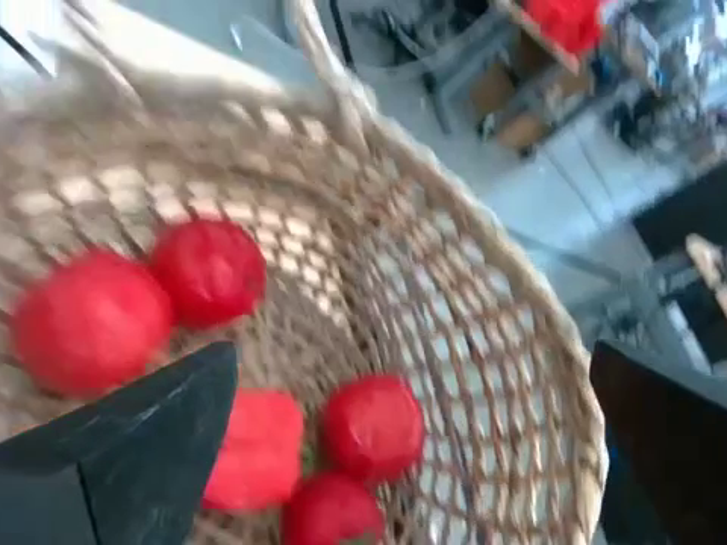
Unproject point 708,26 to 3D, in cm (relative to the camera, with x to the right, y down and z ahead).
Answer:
(296.3, -211.6, 416.0)

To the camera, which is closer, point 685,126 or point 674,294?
point 674,294

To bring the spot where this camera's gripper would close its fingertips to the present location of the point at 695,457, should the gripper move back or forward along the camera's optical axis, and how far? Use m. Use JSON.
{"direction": "back", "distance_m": 0.033}

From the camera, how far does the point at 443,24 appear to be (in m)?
3.059

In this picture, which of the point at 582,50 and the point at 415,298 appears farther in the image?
the point at 582,50

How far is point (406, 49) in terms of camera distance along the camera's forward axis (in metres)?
3.040

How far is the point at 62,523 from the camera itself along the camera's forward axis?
55 mm

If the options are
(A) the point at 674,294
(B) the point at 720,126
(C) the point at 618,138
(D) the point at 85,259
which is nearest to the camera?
(D) the point at 85,259

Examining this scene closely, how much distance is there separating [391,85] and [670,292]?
1.817 meters

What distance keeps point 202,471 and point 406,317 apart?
0.305m

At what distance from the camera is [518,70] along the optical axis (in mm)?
3242

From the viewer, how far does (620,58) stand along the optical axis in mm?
3013

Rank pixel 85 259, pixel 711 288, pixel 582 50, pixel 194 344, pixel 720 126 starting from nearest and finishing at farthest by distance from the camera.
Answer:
pixel 85 259, pixel 194 344, pixel 711 288, pixel 582 50, pixel 720 126

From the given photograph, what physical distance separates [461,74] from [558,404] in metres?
3.059

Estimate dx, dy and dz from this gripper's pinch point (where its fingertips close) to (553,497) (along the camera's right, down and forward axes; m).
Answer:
(0.079, 0.087, 0.119)

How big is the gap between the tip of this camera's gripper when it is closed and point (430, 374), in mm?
274

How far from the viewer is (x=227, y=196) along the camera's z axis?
0.985 ft

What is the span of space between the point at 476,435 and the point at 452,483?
39 mm

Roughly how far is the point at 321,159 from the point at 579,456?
0.636 feet

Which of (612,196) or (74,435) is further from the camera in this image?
(612,196)

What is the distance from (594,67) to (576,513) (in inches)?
146.90

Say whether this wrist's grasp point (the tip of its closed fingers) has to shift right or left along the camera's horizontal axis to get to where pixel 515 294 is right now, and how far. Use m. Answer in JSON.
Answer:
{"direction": "right", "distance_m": 0.067}

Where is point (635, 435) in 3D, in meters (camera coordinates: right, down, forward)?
(0.051, 0.031, 0.091)

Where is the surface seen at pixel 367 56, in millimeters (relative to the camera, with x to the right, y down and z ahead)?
(22, -1228, 2780)

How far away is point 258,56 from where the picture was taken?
2.167 m

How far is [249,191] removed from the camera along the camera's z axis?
0.304 m

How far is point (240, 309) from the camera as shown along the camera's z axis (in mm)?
330
